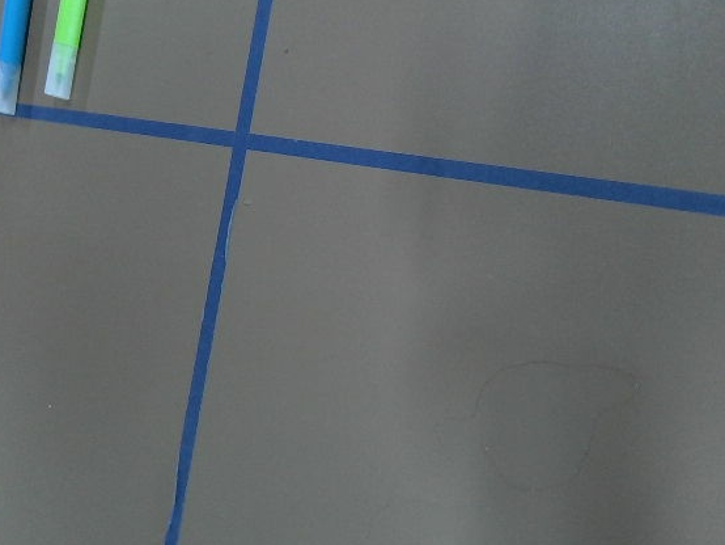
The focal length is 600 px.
From this vantage point, how far off is pixel (445, 360)? Spell it out.
Three hundred thirty-six millimetres.
Is pixel (279, 34) nearer to the camera than pixel (545, 476), or the other way round?
Pixel (545, 476).
How far are pixel (707, 317) and pixel (545, 476) from each other? Spell it out.
One hundred fifteen millimetres.
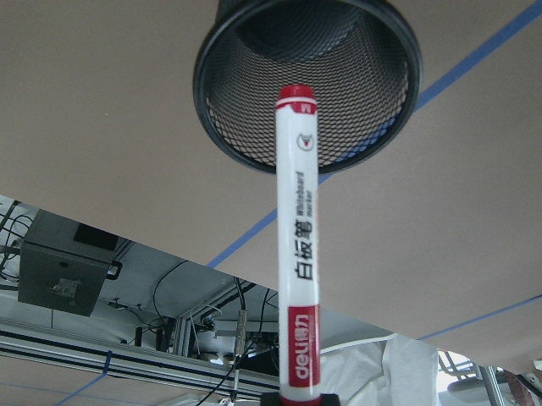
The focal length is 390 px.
From this vantage point, how far off is pixel (157, 68)? Spell it out.
Two hundred seventy-three millimetres.
Is pixel (19, 20) nearer to the camera than pixel (422, 373), or the other way round?
Pixel (19, 20).
How far are pixel (263, 158) and pixel (472, 342) from each other? Spell it out.
Six hundred seventy-nine millimetres.
